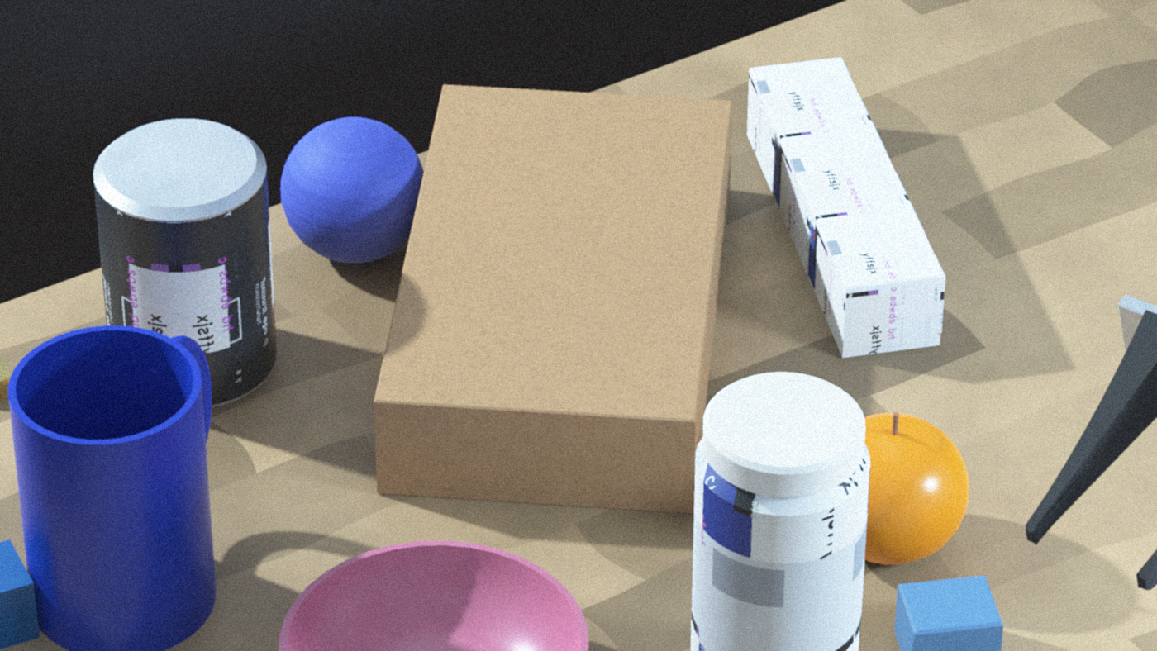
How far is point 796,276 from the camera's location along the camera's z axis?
1845mm

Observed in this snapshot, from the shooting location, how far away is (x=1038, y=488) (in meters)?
1.724

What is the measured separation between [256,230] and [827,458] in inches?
12.92

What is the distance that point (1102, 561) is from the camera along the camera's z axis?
1.687 metres

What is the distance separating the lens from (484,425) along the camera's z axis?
1691mm

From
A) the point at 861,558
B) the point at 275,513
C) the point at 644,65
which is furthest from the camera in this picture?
the point at 644,65

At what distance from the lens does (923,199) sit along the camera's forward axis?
6.210ft

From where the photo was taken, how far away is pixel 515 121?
185.3 centimetres

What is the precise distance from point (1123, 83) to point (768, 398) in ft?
1.622

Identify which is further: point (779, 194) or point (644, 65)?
point (644, 65)

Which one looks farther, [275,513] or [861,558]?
[275,513]

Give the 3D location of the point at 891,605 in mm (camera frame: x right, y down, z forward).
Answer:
(129, 116, 1664)

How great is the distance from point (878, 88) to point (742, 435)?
1.570ft

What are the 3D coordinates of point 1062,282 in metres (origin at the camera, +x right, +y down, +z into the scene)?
(0.221, -0.020, 1.842)

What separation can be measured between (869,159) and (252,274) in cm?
30.2

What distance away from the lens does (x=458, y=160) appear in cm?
182.8

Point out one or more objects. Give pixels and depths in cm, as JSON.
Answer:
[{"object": "block", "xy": [948, 616], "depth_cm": 161.7}, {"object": "box", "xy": [558, 301], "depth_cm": 174.4}]

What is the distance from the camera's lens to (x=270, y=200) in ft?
7.563
